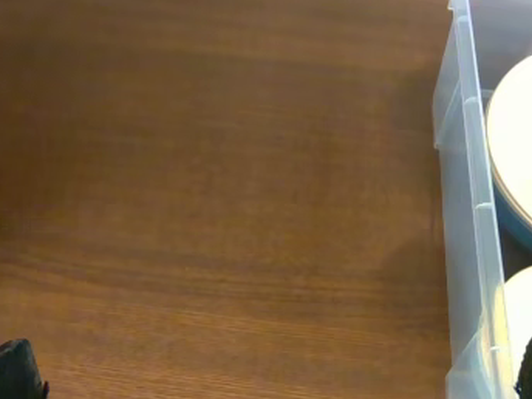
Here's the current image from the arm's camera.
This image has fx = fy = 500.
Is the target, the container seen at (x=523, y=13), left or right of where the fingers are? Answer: right
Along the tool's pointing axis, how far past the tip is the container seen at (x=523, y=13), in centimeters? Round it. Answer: 36 cm
